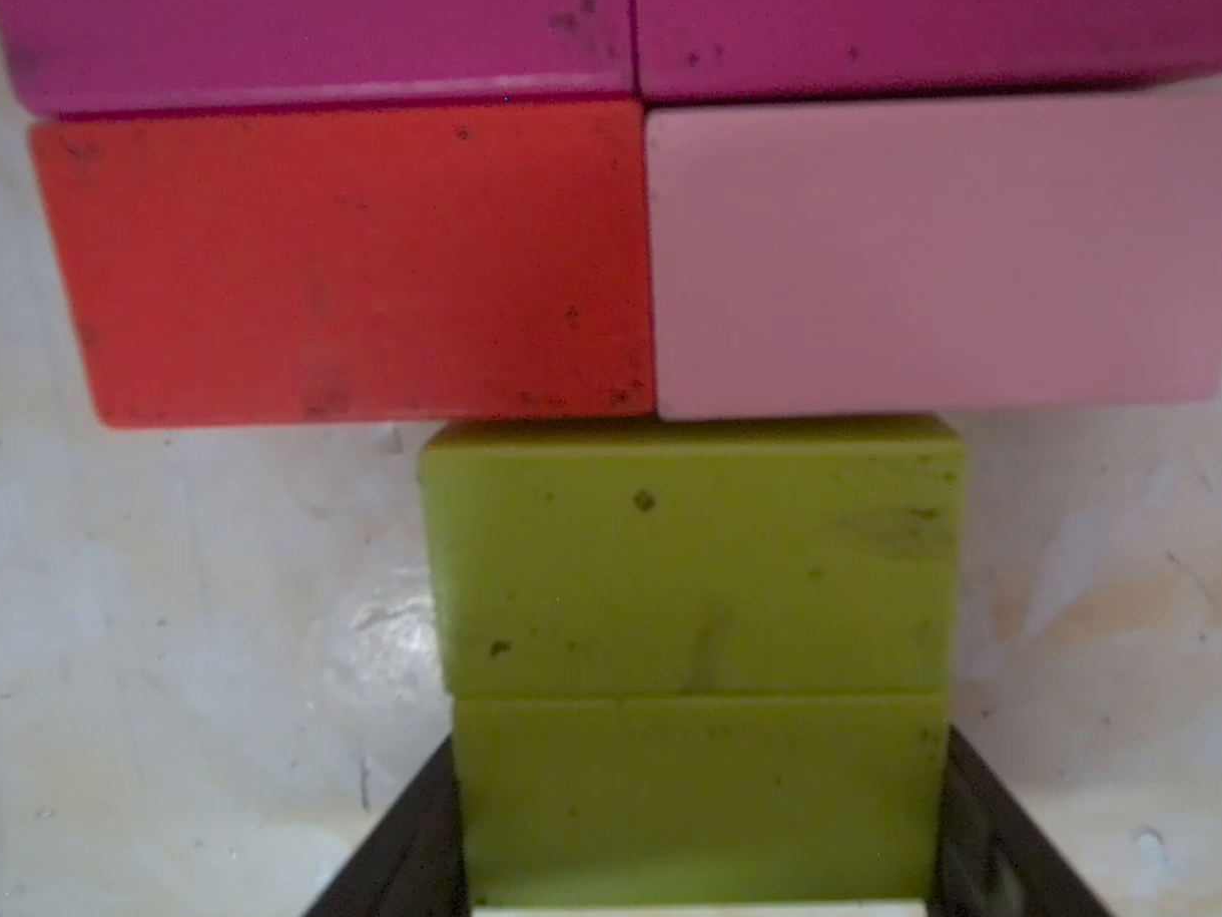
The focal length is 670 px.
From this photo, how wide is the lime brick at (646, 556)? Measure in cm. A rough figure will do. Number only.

3

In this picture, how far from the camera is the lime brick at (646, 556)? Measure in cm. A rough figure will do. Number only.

8

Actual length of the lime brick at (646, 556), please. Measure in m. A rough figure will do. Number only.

0.06

